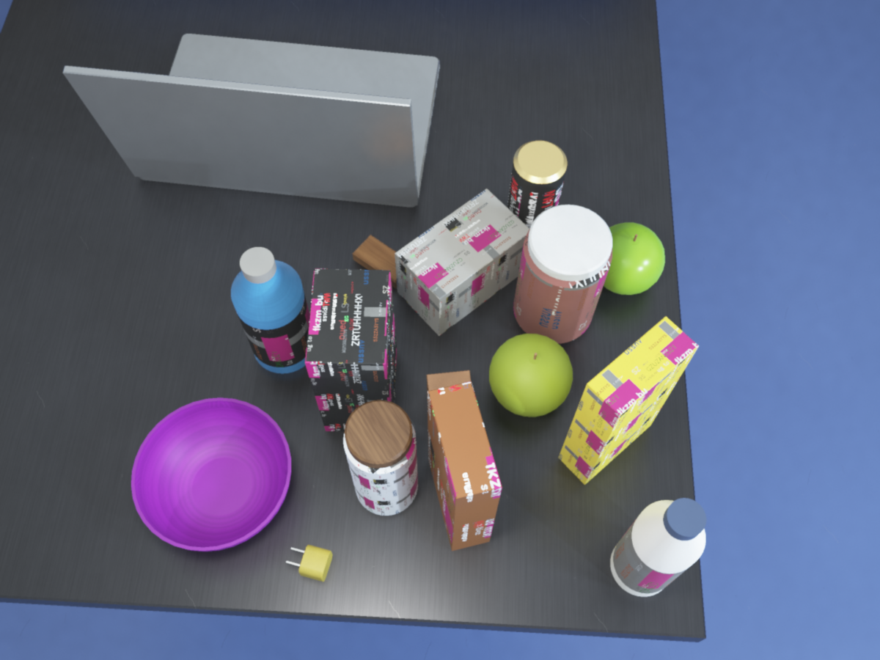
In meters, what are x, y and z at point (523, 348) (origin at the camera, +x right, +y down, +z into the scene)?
(0.080, 0.018, 0.846)

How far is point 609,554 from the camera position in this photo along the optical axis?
0.83 metres

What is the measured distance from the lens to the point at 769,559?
1.53 m

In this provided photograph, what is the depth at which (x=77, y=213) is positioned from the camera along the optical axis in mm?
1001

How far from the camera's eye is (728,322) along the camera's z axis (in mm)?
1738

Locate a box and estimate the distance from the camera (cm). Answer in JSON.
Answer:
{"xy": [460, 261], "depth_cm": 88.2}

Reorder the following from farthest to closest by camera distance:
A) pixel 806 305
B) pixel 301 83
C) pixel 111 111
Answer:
pixel 806 305 → pixel 301 83 → pixel 111 111

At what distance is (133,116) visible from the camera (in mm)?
886

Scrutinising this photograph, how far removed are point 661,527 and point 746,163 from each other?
1409 millimetres

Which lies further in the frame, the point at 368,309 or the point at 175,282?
the point at 175,282

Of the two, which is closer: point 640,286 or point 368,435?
point 368,435

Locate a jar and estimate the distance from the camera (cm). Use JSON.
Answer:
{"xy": [562, 272], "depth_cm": 80.6}

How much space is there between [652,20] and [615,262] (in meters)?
0.42

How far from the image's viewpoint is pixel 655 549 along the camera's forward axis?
0.70m

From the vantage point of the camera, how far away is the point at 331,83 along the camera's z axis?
3.529 feet

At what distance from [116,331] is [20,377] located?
0.10 metres

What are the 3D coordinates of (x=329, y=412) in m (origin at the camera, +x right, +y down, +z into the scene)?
(-0.104, 0.078, 0.839)

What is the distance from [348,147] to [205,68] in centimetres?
30.4

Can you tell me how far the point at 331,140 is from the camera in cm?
88.5
